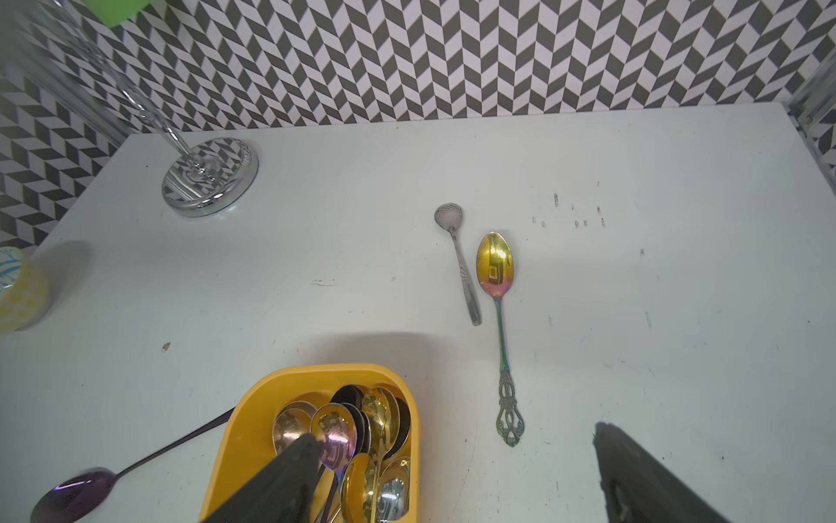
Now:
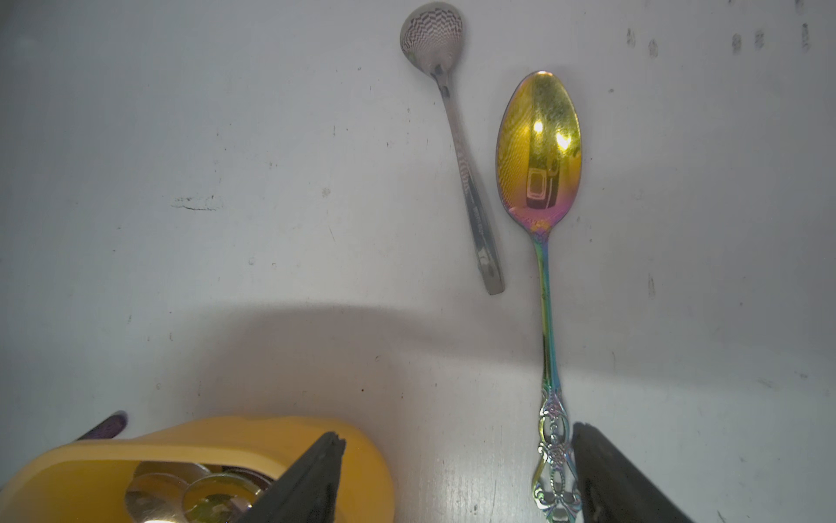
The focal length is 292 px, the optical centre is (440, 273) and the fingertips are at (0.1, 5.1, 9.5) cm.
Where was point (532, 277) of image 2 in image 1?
[494, 317]
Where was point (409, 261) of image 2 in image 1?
[434, 310]
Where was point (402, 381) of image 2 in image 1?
[427, 370]
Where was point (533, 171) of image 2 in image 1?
[491, 267]
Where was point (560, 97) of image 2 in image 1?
[502, 241]
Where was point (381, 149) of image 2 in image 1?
[421, 260]
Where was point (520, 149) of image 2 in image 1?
[485, 259]
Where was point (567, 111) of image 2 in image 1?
[505, 246]
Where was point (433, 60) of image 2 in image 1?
[448, 225]
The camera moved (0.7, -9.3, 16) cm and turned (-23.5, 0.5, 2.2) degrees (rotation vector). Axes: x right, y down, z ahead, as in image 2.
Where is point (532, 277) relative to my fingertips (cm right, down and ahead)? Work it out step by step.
Match in image 1: (494, 317)
Lens distortion: small, but non-square pixels can throw off triangulation
Depth by eye ≈ 16.2 cm
Right of the camera = (x - centre x) × depth / focal length = (532 - 440) × 16.2 / 292 = 5.1 cm
Down from the camera = (y - centre y) × depth / focal length = (277 - 273) × 16.2 / 292 = 0.2 cm
From the fingertips = (right, down, depth) - fingertips = (5.1, 0.2, 16.2) - (0.1, 5.1, 9.5) = (5.0, -4.9, 6.7) cm
Is that point where the fingertips would close? no
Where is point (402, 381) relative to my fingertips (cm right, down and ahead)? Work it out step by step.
Match in image 1: (427, 370)
Lens distortion: small
Corrected for the turn = (427, 370) rotated by (23.5, -0.5, -2.2) degrees = (426, 247)
Shift in y = 247 - 381 = -134 px
Pixels from centre = 247 - 273 = -26 px
Depth = (focal length × move down - pixels from centre × move ahead) / shift = (292 × (-9.3) - (-26) × 16) / (-134) = (-2715.6 - (-416)) / (-134) = -2299.6 / (-134) = 17.2 cm
Right of the camera ≈ -2.2 cm
Down from the camera ≈ 5.9 cm
From the fingertips = (right, down, depth) - fingertips = (-2.2, 5.9, 17.2) - (0.1, 5.1, 9.5) = (-2.3, 0.8, 7.7) cm
Is that point where the fingertips would close? no
